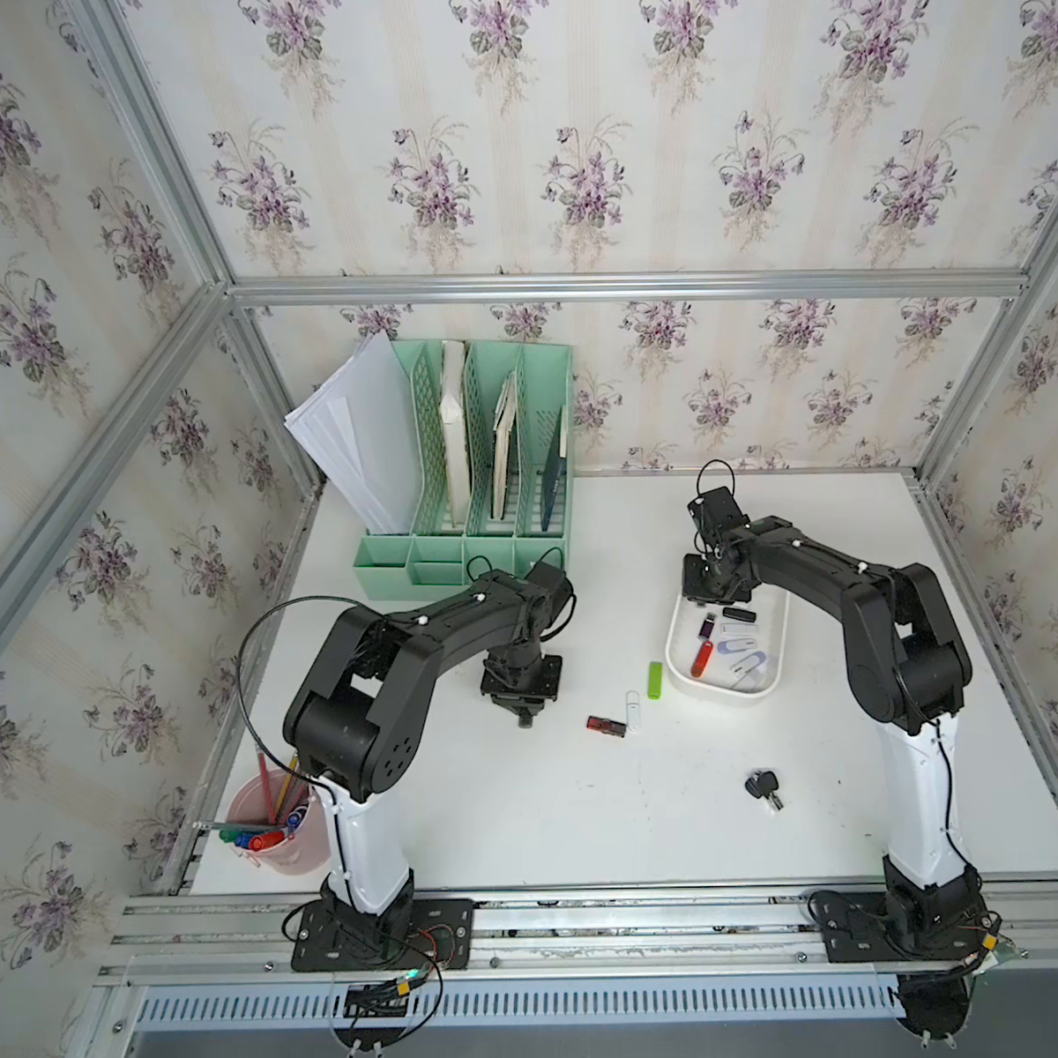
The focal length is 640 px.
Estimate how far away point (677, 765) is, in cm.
88.3
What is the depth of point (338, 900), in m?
0.636
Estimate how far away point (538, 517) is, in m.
1.162
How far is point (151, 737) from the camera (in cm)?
82.4
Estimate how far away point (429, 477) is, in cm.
110.8
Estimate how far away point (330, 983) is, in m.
0.720
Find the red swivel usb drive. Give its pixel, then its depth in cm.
(613, 727), 90.5 cm
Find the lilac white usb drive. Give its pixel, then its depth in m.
(757, 660), 0.971 m
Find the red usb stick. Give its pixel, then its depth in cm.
(698, 666), 96.2 cm
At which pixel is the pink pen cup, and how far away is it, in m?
(278, 823), 0.773 m
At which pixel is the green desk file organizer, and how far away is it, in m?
(491, 437), 1.013 m
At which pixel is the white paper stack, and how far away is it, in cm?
(364, 425), 96.2 cm
